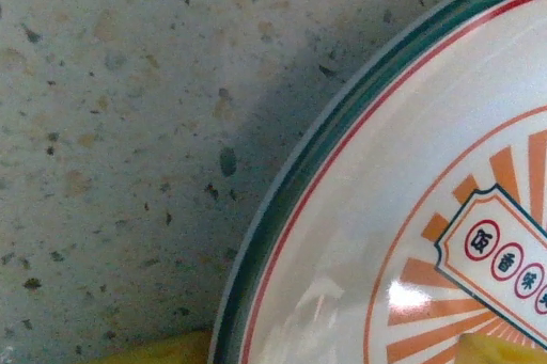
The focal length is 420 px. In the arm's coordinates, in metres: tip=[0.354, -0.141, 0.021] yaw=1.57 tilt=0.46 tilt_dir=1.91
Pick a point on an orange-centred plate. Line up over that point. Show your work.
Orange-centred plate: pixel (500, 192)
Going straight down, the gripper lands at: (327, 343)
Offset right in the image ≈ 0.048 m
Offset up in the image ≈ 0.031 m
Image right, in the arm's axes = (cos(yaw), sin(yaw)) = (cos(1.57), sin(1.57)) = (0.001, 1.000)
Image up, in the arm's axes = (-sin(yaw), cos(yaw)) = (-1.000, 0.001)
Move = offset right × image right + offset up × image up = 0.048 × (0.001, 1.000) + 0.031 × (-1.000, 0.001) = (-0.031, 0.048) m
Goal = tip + move = (0.354, -0.141) + (-0.031, 0.048) = (0.323, -0.093) m
Length of the move = √((-0.031)² + 0.048²) = 0.057 m
Lined up before the move (within 0.02 m)? 0.057 ≥ 0.02, so no
